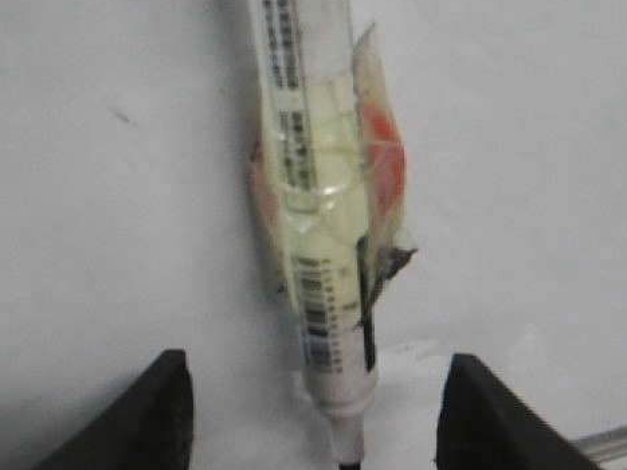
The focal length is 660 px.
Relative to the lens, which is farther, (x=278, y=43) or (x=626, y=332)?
(x=626, y=332)

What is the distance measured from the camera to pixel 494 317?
15.3cm

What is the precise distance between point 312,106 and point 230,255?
0.043m

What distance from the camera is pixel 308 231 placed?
0.356ft

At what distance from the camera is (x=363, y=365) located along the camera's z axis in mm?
123

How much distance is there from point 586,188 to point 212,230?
8.2 centimetres

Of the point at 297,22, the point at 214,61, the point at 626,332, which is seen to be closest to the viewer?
the point at 297,22

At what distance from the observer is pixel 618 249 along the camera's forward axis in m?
0.153

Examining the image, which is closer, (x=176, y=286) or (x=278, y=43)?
(x=278, y=43)

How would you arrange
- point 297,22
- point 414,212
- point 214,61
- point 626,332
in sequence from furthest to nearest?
point 626,332 → point 414,212 → point 214,61 → point 297,22

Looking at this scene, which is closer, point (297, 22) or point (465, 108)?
point (297, 22)

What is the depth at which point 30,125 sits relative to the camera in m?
0.115

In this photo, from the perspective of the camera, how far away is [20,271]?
12.4 centimetres

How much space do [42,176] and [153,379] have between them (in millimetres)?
45

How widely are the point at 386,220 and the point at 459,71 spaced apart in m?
0.034

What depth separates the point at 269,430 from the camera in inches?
5.97

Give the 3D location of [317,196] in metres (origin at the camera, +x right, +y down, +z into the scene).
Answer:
(0.001, -0.006, 0.106)

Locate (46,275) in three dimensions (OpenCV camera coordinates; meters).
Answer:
(-0.050, 0.008, 0.126)

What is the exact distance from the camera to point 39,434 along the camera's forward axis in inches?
5.44

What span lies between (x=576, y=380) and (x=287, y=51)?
0.117 m

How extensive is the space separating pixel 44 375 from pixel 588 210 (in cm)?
12.0

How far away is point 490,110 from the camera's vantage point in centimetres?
13.3

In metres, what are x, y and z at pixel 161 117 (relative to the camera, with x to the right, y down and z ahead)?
(-0.027, -0.021, 0.119)
